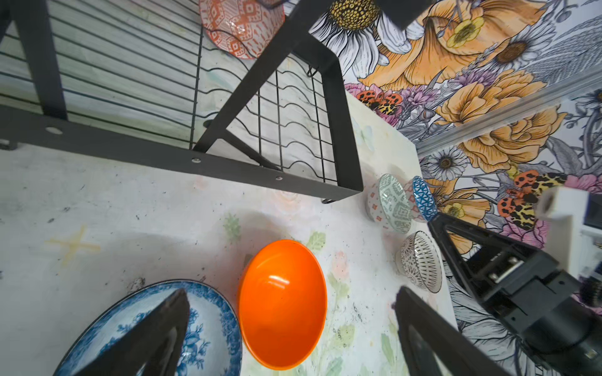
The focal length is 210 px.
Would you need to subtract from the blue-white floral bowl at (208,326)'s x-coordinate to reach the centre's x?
no
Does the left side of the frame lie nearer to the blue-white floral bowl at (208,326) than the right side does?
yes
